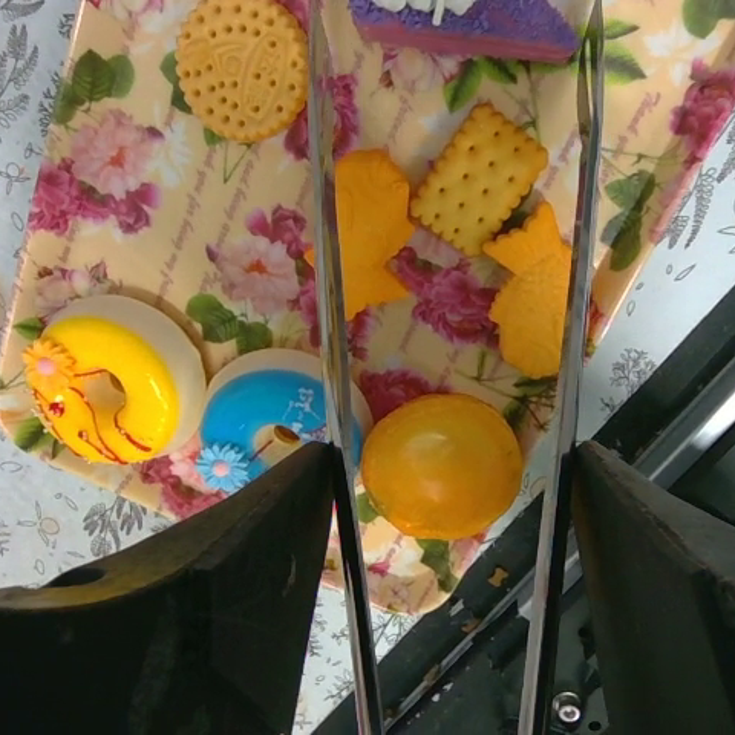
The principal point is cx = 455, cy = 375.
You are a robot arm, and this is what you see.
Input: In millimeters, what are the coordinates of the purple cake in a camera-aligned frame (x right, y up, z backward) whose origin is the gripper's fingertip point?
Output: (16, 127, -58)
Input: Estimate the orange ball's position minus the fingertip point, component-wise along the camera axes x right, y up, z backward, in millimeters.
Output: (-4, -16, -100)
